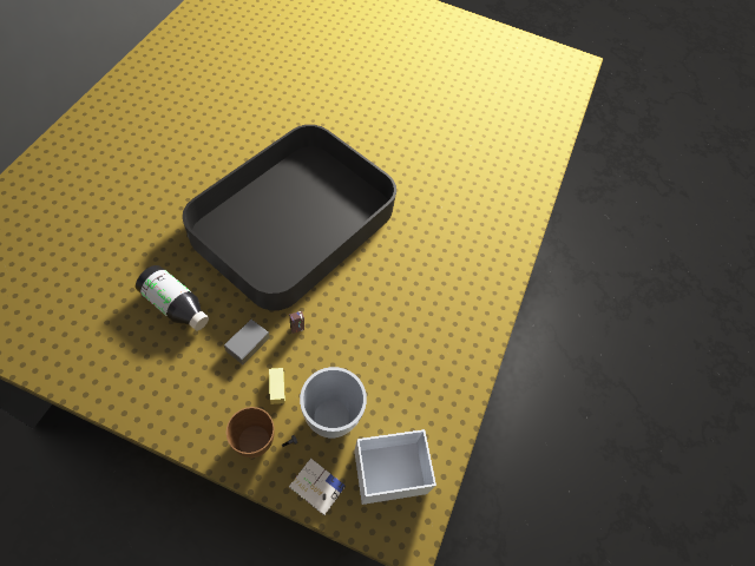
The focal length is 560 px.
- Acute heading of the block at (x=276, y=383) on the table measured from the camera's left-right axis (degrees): 83°
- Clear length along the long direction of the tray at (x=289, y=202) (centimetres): 35 cm
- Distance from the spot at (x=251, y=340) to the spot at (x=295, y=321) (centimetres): 8 cm
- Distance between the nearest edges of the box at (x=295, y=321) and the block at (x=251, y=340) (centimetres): 4 cm
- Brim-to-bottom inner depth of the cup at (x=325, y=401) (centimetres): 10 cm
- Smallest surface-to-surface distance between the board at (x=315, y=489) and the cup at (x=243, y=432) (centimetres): 6 cm
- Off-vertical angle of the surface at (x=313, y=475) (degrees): 90°
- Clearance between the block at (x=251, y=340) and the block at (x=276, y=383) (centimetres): 4 cm
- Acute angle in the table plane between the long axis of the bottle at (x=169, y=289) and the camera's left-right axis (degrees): 39°
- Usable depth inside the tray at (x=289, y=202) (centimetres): 6 cm
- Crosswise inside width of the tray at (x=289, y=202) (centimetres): 25 cm
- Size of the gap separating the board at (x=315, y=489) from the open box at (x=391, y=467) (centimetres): 2 cm
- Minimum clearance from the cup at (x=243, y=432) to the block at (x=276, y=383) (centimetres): 3 cm
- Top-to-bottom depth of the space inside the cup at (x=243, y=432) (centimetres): 6 cm
